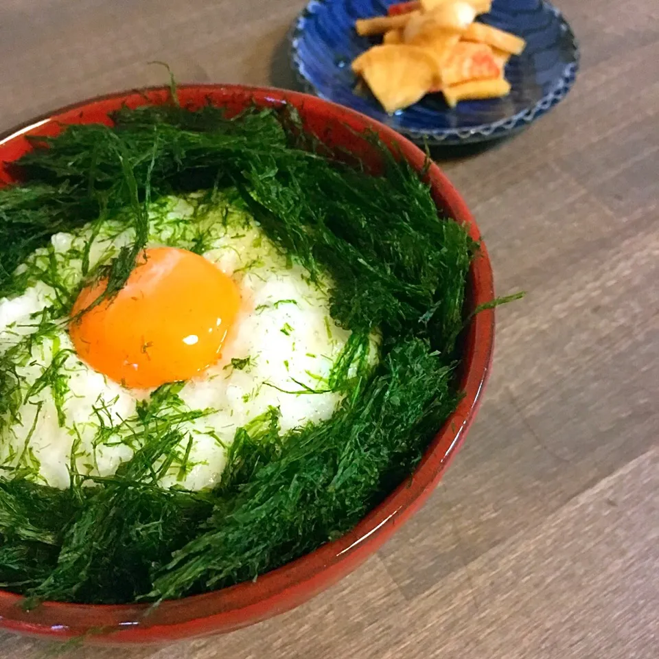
(1) Can you tell whether the small food slice on plate at (398, 74) is broader than 1.5 centimeters? Answer yes or no.
Solution: Yes
(2) What would you say the width of the red-orange yolk dome is? (in centimeters) Tell me briefly.
Solution: Best guess: 4.2 centimeters.
(3) Which of the red-orange yolk dome or the small food slice on plate at (398, 74) is the shorter distance from the camera? Answer in a sentence.
Solution: The red-orange yolk dome is in front.
(4) Give the 3D distance separating the small food slice on plate at (398, 74) and the orange-tinged pickle slice at (469, 64). (in centimeters) Answer in a sentence.
Solution: It's about 2.3 centimeters.
(5) Estimate the camera's range to the orange-tinged pickle slice at (469, 64). (in centimeters) Tell me briefly.
Solution: Estimated at 32.8 centimeters.
